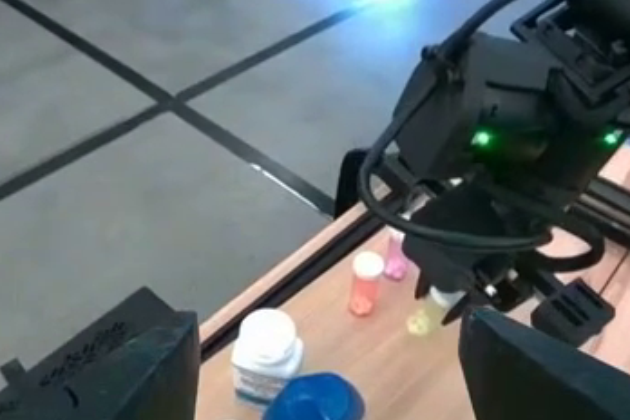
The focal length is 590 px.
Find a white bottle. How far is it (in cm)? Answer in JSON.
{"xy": [267, 346], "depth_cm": 41.0}
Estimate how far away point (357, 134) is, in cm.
218.3
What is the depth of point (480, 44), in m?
0.29
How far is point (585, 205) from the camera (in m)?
0.69
